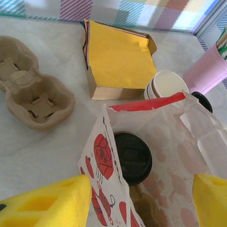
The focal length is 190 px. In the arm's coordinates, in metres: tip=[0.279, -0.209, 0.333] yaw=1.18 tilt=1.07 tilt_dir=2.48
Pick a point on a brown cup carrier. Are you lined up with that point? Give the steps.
Brown cup carrier: at (29, 90)
Going straight down, the gripper lands at: (65, 216)
Offset right in the picture ≈ -0.115 m
Offset up in the picture ≈ 0.210 m
Picture right, in the arm's axes = (cos(yaw), sin(yaw)) = (cos(1.18), sin(1.18)) = (0.381, 0.925)
Picture up, in the arm's axes = (-sin(yaw), cos(yaw)) = (-0.925, 0.381)
Move = offset right · picture right + offset up · picture up = -0.115 · (0.381, 0.925) + 0.210 · (-0.925, 0.381) = (-0.238, -0.026) m
Goal = tip + move = (0.279, -0.209) + (-0.238, -0.026) = (0.041, -0.235) m
Distance to move = √((-0.238)² + (-0.026)²) = 0.239 m
Lined up (within 0.02 m)? 0.239 ≥ 0.02, so no
